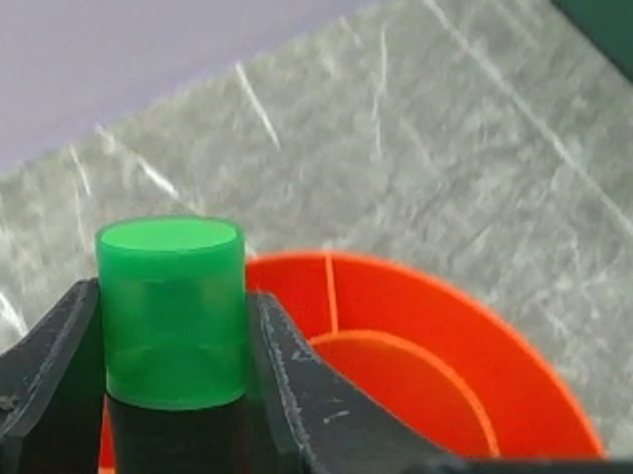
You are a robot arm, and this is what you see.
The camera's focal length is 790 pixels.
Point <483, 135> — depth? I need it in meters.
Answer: 0.443
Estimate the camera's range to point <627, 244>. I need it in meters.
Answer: 0.414
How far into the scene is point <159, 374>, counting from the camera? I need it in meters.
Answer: 0.131
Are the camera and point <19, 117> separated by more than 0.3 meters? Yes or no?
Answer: Yes.
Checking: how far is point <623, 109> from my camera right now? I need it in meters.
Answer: 0.478
